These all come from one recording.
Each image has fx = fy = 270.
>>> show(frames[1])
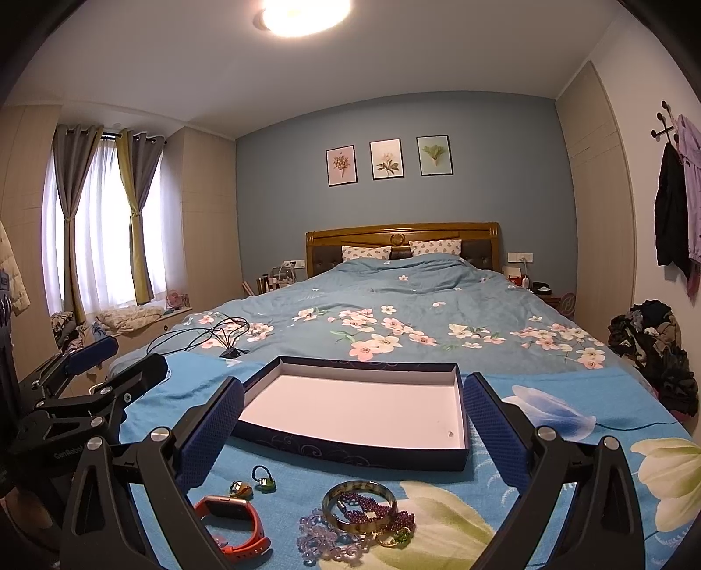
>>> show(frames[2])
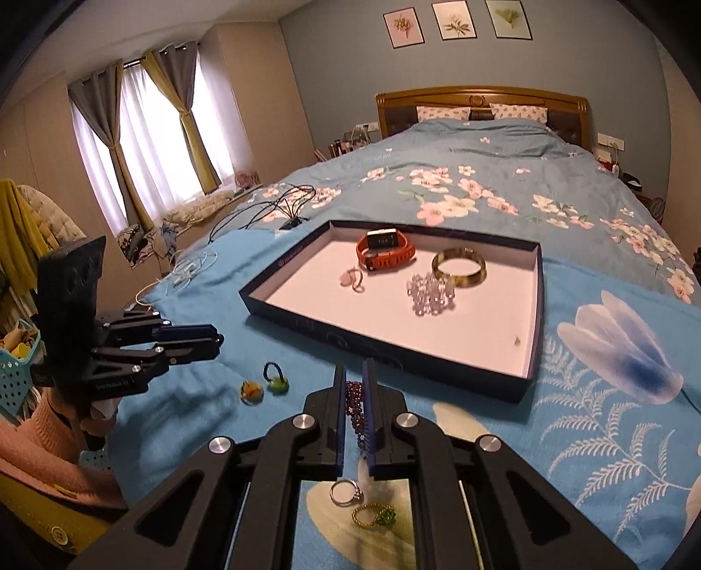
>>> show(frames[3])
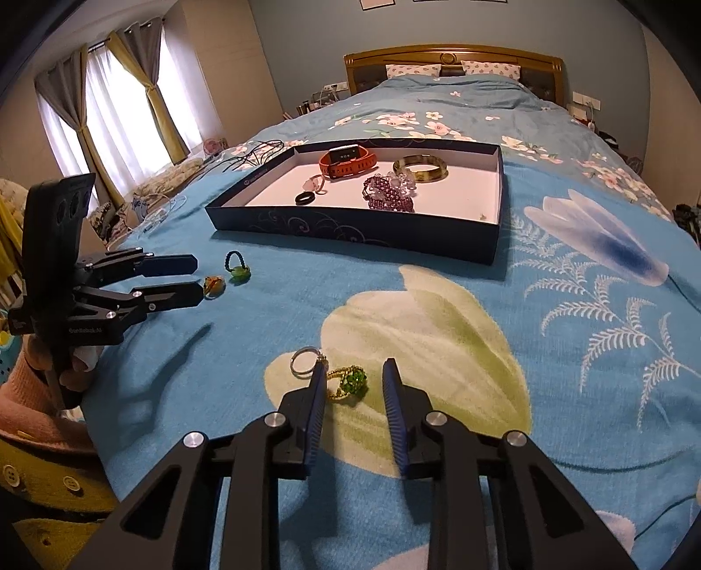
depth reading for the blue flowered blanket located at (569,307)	0.13 m.
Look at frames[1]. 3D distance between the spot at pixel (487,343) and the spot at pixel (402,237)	1.72 m.
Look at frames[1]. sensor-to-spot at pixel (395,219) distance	2.36 m.
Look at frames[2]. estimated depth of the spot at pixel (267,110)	2.08 m.
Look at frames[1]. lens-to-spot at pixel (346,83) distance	1.82 m.
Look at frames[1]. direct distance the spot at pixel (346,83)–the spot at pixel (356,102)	0.37 m.
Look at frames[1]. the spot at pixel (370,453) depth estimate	0.23 m.
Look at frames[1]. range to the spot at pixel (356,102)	2.18 m.
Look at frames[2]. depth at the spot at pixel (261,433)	0.19 m.
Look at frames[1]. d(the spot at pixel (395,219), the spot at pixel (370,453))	2.34 m.
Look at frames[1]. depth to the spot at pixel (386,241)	2.33 m.
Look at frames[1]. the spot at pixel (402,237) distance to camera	2.29 m.
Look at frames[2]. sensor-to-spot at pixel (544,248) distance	0.39 m.
